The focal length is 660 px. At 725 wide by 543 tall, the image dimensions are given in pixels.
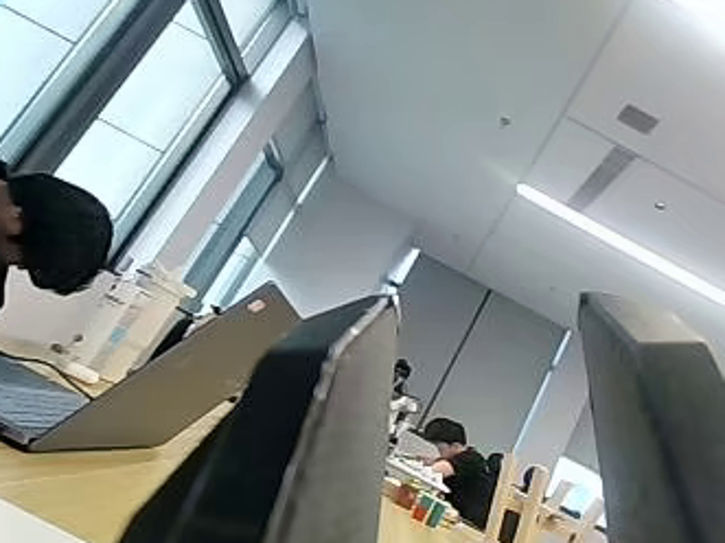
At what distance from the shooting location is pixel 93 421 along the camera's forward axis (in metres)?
0.64

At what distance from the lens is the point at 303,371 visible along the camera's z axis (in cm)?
7.3

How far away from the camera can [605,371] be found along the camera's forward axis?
0.07m

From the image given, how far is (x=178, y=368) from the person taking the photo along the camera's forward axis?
26.23 inches

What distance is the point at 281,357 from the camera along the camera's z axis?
0.07m

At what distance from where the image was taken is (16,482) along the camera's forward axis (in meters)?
0.51

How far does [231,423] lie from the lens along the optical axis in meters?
0.07
